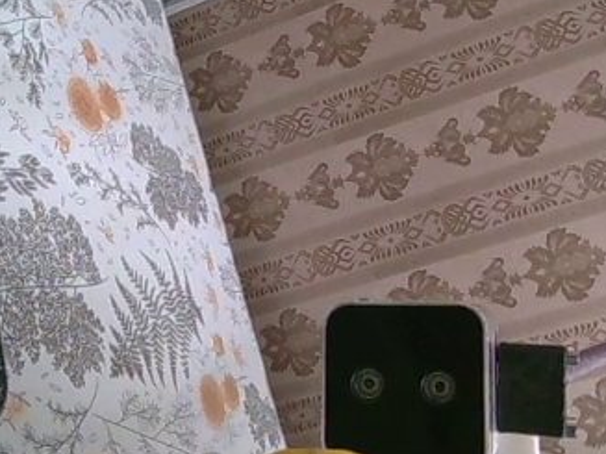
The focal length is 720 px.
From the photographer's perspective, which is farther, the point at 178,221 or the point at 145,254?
the point at 178,221

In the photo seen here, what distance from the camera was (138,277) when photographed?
501 mm

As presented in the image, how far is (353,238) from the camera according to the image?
0.721 metres

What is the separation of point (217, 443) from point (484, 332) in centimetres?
40.3

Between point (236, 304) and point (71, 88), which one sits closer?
point (71, 88)

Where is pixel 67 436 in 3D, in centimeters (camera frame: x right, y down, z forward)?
(-12.2, 10.9, 37.3)

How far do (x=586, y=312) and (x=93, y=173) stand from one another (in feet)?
1.489

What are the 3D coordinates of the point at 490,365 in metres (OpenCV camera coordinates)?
(0.045, 0.034, 0.175)

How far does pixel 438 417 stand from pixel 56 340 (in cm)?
27.2

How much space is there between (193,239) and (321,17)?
0.922 feet

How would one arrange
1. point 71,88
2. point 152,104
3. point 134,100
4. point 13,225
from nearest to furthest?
1. point 13,225
2. point 71,88
3. point 134,100
4. point 152,104

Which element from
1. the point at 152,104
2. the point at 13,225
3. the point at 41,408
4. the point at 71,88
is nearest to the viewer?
the point at 41,408

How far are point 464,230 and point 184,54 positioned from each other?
0.350 m

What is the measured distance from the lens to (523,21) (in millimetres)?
689

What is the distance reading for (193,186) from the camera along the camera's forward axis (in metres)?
0.655

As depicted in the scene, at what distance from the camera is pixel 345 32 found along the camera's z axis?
0.733 metres

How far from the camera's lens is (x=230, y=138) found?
0.759 meters

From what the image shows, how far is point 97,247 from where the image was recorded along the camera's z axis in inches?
18.12

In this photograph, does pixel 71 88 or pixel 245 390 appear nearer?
pixel 71 88

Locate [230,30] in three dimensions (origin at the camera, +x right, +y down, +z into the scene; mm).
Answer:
(-77, -209, 765)

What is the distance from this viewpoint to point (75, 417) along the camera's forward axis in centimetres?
38.3

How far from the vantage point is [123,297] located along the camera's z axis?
472 mm

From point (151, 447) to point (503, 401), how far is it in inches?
12.66
